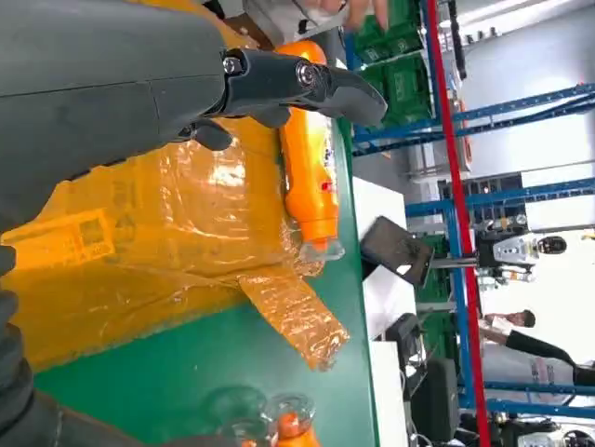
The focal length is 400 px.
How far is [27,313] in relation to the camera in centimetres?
23.1

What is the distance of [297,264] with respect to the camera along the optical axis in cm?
53.1

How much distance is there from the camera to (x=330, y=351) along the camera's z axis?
16.22 inches

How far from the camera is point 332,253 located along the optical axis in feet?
1.729

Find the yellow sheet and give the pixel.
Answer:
(165, 214)

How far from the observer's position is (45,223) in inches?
9.64

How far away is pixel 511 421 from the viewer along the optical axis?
11.978 ft
